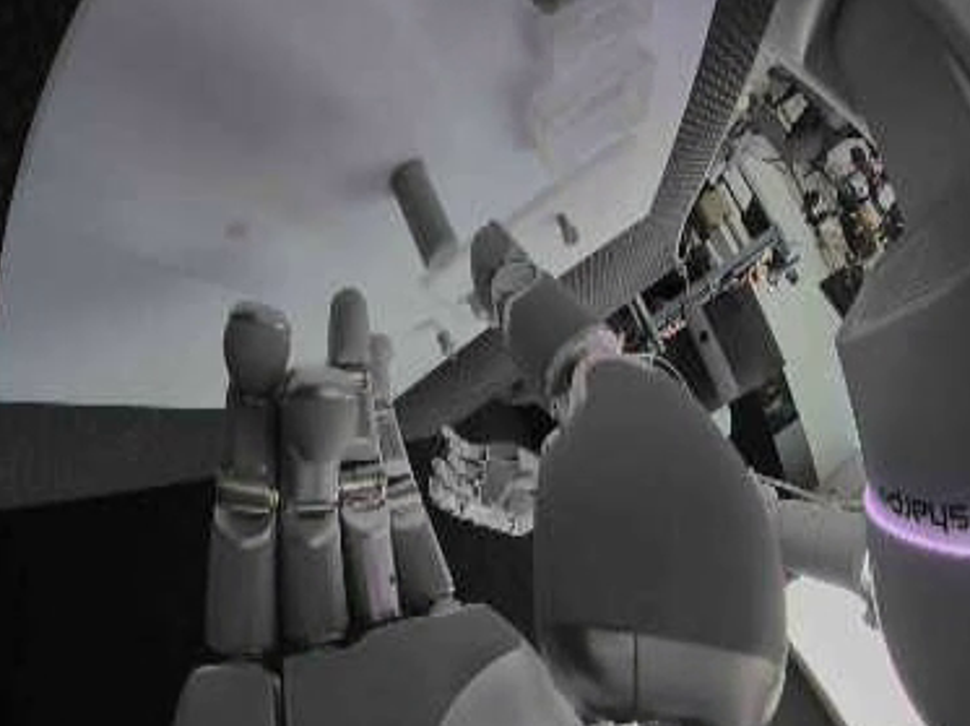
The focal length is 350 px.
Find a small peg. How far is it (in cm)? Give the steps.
Position in the image: (425, 209)
Opposite edges: (400, 162), (446, 265)
Apparent size = sqrt((446 - 400)**2 + (265 - 162)**2) = 113 px
Physical size ~ 4.4 cm
Distance = focal length * physical size / apparent size = 350 * 4.4 / 113 = 13.6 cm
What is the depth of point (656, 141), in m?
0.22
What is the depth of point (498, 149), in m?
0.16
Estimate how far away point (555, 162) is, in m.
0.19
